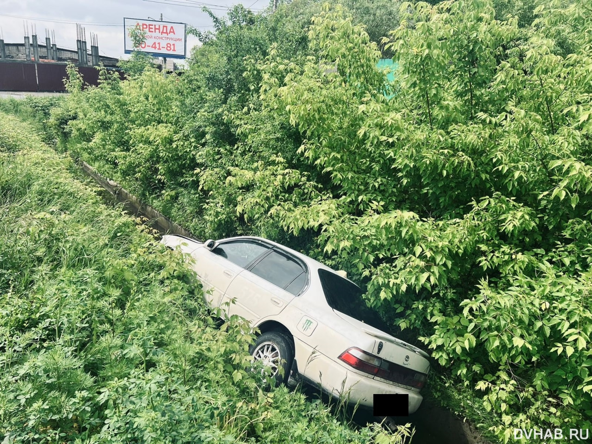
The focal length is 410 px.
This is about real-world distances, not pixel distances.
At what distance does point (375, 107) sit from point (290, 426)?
373cm

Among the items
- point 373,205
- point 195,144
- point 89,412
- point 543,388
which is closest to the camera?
point 89,412

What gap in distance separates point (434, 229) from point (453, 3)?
2985mm

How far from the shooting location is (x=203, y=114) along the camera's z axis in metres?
9.02

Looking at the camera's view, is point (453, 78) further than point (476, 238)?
Yes

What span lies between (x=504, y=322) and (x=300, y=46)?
8.51 meters

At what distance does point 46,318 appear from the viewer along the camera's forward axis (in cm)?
331

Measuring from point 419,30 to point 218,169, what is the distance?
186 inches

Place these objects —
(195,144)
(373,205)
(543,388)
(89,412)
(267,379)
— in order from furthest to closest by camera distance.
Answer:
(195,144), (373,205), (543,388), (267,379), (89,412)

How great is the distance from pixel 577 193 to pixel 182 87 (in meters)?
10.8

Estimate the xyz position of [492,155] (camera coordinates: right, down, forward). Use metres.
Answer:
(2.15, -0.73, 4.44)

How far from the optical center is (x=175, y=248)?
4.71 meters

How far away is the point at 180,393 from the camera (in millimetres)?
2730

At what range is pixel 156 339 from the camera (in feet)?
11.2

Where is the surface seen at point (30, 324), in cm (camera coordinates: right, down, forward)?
(-215, 83, 328)

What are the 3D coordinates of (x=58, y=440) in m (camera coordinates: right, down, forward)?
(-1.40, 1.29, 2.39)

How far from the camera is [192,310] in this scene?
13.9 ft

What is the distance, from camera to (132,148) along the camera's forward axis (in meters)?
11.7

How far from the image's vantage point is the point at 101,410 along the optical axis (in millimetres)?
2668

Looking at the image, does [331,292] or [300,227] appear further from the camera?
[300,227]

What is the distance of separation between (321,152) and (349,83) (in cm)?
121

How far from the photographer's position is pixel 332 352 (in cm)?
397

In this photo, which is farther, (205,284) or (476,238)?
(205,284)
